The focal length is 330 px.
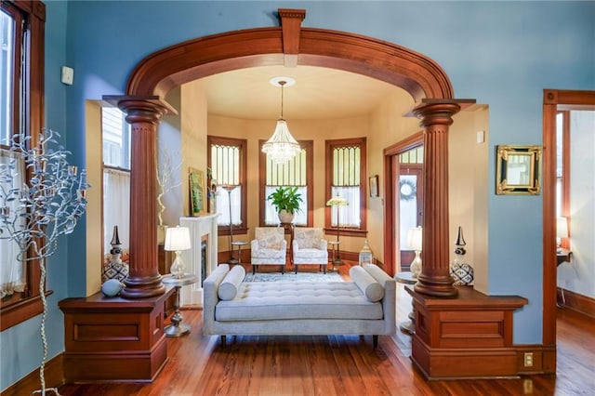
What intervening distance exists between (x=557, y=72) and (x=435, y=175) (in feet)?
4.68

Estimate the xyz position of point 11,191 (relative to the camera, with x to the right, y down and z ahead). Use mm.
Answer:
(-1560, -33, 1810)

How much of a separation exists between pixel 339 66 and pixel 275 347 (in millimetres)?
2806

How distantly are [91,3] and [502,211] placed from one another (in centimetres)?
395

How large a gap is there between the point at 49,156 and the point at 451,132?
388 centimetres

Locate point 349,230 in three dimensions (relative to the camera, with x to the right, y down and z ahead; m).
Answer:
(1.19, 0.74, 7.66)

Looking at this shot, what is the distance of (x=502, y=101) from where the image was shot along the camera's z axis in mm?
2896

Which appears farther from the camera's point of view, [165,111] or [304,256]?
[304,256]

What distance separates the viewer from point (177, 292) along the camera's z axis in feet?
13.0

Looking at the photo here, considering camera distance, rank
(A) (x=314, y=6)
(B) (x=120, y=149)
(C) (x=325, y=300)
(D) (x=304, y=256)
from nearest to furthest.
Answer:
(A) (x=314, y=6) → (C) (x=325, y=300) → (B) (x=120, y=149) → (D) (x=304, y=256)

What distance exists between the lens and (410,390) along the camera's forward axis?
2.61 m

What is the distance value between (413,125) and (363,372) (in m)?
3.47

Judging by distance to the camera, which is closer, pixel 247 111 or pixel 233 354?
pixel 233 354

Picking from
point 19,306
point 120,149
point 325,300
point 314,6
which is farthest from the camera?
point 120,149

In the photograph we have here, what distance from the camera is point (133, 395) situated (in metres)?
2.53

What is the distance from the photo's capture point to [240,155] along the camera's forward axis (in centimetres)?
788

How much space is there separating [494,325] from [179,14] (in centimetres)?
375

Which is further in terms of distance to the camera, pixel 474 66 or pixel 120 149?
pixel 120 149

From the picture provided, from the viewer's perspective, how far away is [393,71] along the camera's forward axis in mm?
2887

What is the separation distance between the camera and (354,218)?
7723 millimetres

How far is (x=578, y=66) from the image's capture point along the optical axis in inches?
115

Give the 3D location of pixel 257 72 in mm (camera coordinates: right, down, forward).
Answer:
(-585, -1864, 4906)

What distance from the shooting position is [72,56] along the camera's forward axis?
2793 millimetres
